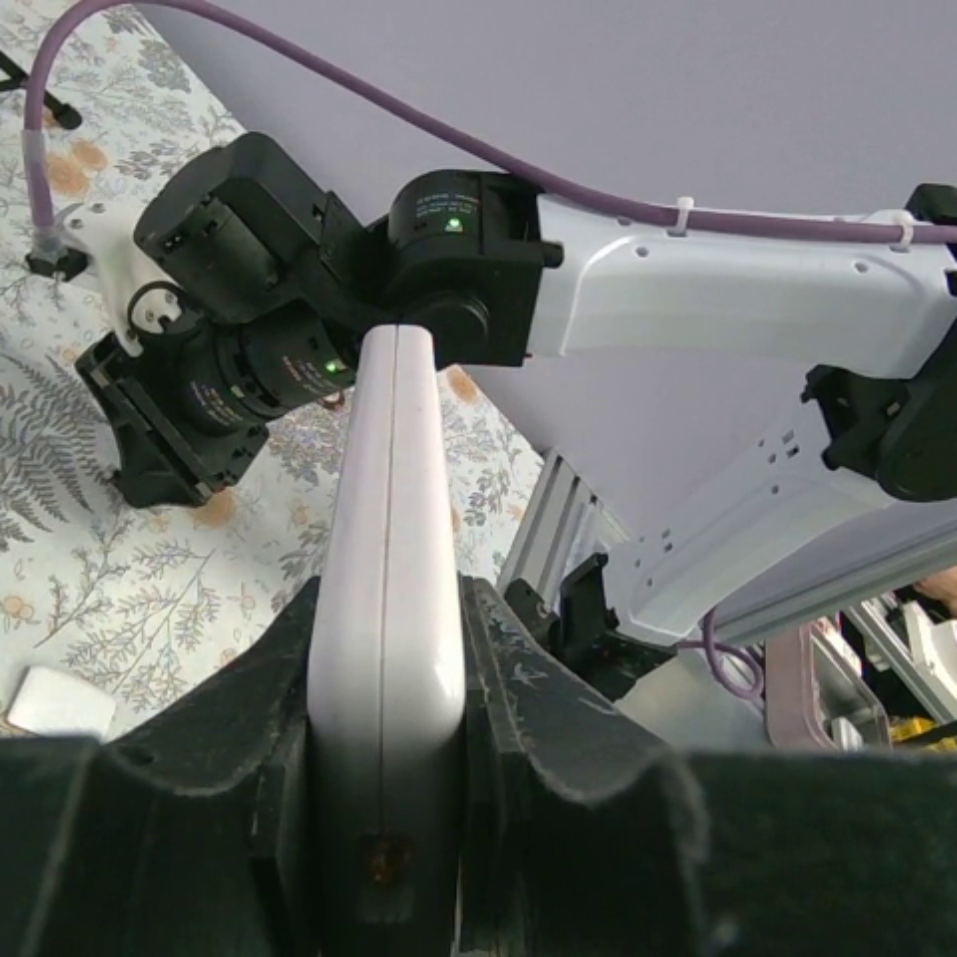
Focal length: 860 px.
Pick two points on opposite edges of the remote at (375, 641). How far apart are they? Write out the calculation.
Actual size: about 1.6 cm
Opposite edges: (312, 641), (461, 641)
Apparent size = 461 - 312 = 149 px
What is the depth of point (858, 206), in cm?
71.0
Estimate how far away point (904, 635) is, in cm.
139.6
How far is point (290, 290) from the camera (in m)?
0.36
